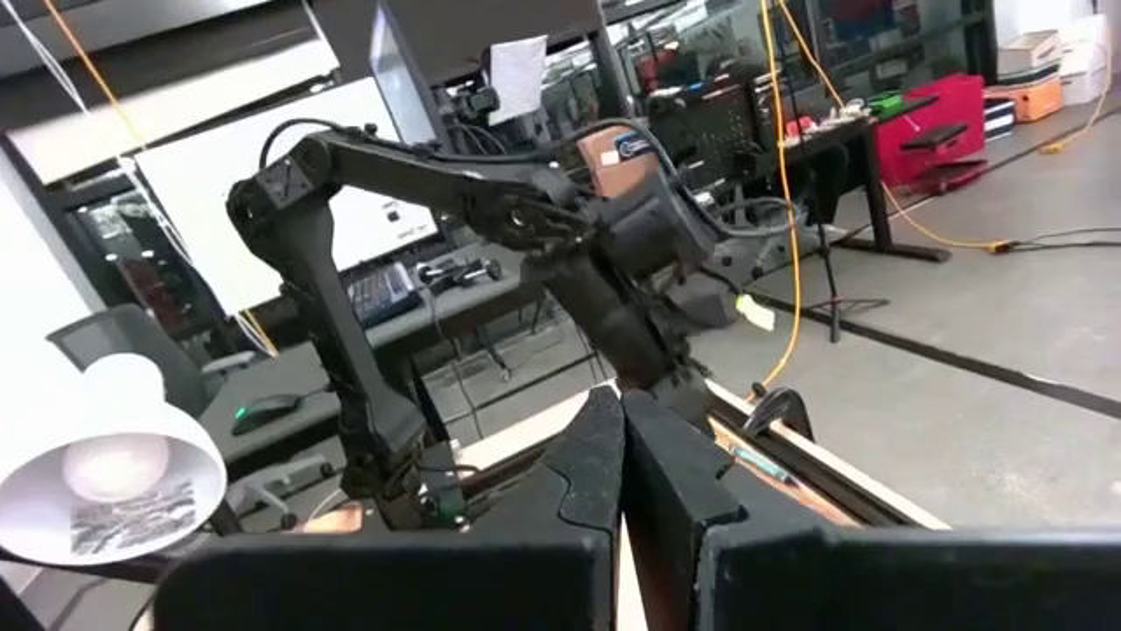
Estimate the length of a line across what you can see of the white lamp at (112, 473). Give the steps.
Actual span ≈ 15.9 cm
Edge pixels: (112, 356), (112, 561)
Span in the image = 561 − 356 = 205 px
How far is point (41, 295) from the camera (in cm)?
268.4
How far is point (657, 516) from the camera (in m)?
0.08
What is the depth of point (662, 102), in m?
2.13
